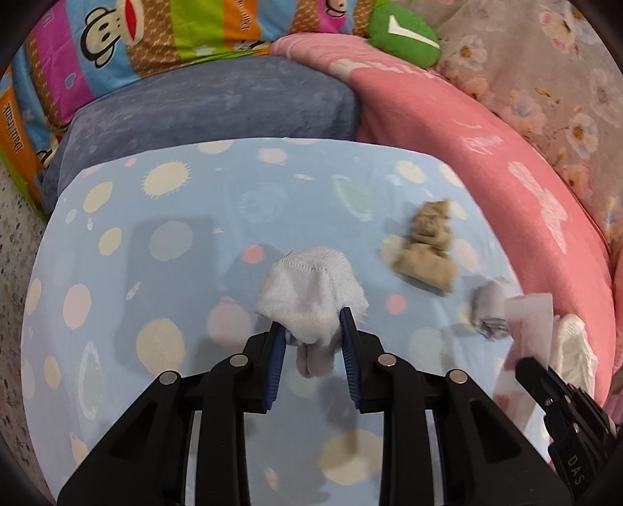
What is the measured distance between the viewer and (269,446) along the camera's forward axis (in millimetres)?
129

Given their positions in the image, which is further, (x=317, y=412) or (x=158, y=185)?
(x=158, y=185)

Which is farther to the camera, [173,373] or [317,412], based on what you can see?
[317,412]

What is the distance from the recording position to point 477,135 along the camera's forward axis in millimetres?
398

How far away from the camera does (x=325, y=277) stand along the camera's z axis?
11.9cm

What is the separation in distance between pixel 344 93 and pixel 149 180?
494 millimetres

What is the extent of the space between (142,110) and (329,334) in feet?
1.665

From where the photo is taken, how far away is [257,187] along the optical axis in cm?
25.0

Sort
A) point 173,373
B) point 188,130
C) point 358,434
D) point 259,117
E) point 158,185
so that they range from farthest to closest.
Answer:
point 259,117
point 188,130
point 158,185
point 358,434
point 173,373

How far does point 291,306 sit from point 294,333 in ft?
0.042

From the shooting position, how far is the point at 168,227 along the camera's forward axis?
207 millimetres

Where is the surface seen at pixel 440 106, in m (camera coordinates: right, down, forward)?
(0.313, -0.356, 0.440)

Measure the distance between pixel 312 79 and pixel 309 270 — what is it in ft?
1.917

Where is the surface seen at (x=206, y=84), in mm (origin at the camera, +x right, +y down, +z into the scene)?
(-252, -401, 426)

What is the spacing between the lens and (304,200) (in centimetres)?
24.9

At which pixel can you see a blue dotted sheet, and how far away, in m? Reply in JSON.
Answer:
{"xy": [175, 233], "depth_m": 0.205}

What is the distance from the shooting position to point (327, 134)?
56.0cm

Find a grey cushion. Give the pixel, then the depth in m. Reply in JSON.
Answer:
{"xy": [210, 104], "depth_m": 0.360}

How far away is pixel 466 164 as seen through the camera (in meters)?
0.362

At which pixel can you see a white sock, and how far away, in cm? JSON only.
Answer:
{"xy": [309, 299], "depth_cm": 11.3}
